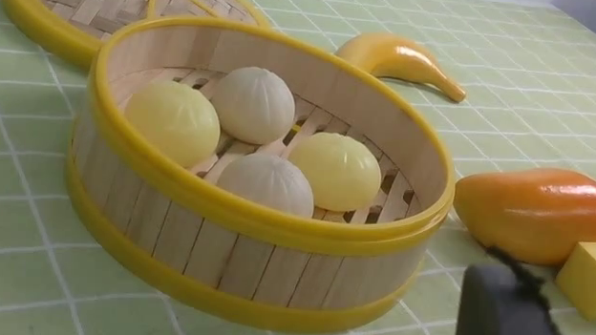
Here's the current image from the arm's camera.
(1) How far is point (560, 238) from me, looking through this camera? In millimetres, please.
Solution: 565
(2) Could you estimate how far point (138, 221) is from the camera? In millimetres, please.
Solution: 428
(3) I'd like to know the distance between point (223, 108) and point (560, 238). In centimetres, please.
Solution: 22.9
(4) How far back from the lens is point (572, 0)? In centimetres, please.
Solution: 121.2
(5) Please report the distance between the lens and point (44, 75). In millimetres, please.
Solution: 561
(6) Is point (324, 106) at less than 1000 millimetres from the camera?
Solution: yes
